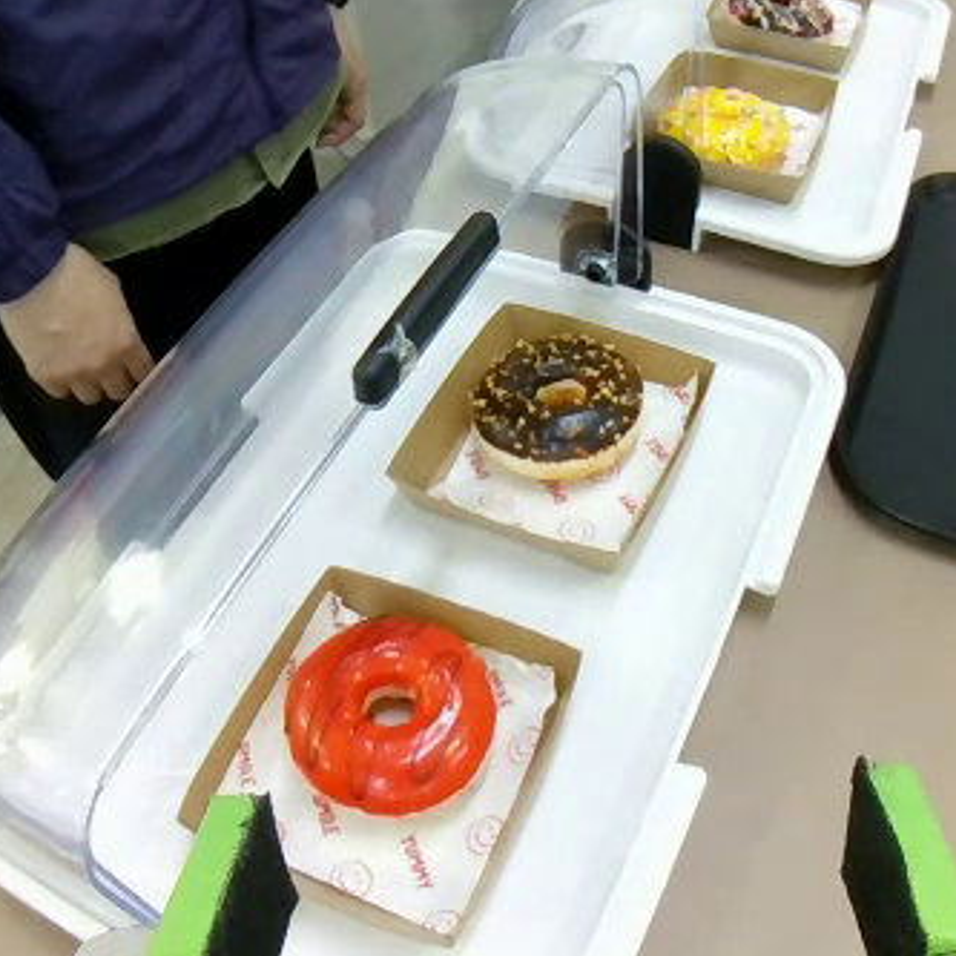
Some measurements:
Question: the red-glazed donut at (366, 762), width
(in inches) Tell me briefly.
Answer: I'd say 3.5 in.

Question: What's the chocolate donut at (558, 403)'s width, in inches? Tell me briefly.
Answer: roughly 3.5 in

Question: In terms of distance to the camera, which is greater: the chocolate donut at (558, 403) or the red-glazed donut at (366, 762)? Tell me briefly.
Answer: The chocolate donut is more distant.

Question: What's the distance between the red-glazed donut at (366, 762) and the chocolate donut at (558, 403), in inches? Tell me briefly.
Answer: The distance is about 8.9 in.

